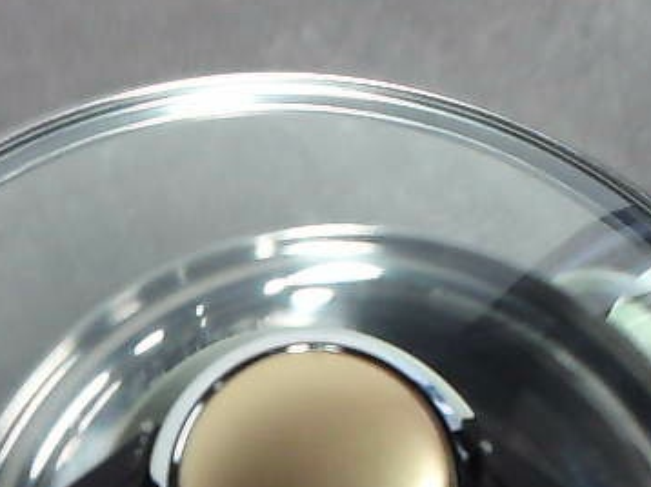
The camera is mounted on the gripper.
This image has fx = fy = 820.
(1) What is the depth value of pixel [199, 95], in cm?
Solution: Close to 19.8cm.
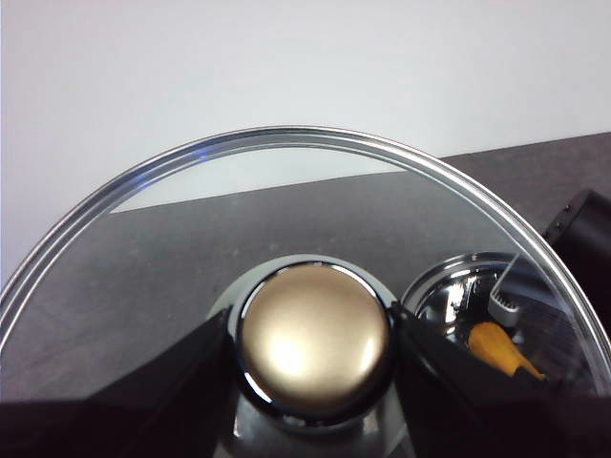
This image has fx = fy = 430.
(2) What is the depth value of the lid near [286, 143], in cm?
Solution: Close to 21.1cm.
